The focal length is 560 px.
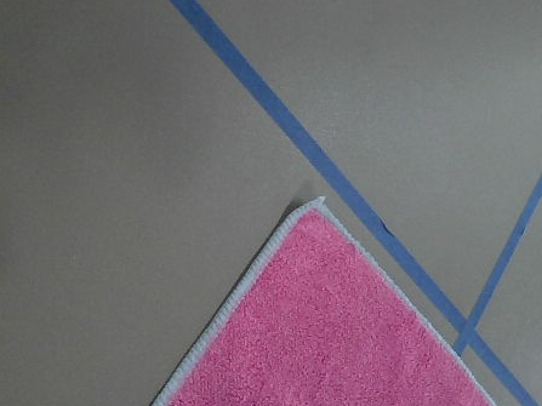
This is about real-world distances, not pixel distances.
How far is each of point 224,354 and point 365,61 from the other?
17.3 cm

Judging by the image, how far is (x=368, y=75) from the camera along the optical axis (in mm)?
312

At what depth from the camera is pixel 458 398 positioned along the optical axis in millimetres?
351

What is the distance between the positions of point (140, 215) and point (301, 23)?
12.8 centimetres

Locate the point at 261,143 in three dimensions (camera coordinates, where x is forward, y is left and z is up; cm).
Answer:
(27.5, 0.5, 2.9)

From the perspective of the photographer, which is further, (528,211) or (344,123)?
(528,211)

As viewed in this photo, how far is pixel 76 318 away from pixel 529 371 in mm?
317

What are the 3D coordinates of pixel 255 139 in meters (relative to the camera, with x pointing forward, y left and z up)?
(0.274, 0.008, 0.031)

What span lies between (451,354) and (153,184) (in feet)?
0.714

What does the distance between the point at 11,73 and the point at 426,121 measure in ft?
0.748

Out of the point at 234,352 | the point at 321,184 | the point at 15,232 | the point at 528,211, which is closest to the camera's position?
the point at 15,232

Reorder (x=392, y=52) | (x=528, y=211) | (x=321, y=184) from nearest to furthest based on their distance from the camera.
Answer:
1. (x=321, y=184)
2. (x=392, y=52)
3. (x=528, y=211)

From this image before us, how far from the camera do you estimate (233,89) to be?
266mm

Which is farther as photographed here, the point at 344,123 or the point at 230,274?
the point at 344,123

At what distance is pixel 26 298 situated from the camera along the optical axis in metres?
0.218

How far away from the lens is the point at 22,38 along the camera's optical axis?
216mm

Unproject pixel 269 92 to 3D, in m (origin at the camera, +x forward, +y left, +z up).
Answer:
(0.277, 0.001, 0.054)

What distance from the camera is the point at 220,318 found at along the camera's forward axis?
0.262 meters

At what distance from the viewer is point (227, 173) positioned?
0.872 ft

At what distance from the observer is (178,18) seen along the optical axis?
0.251 m

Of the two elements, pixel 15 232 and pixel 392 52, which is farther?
pixel 392 52

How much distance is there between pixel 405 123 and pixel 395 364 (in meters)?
0.138

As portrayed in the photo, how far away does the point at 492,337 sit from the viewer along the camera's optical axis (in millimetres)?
375
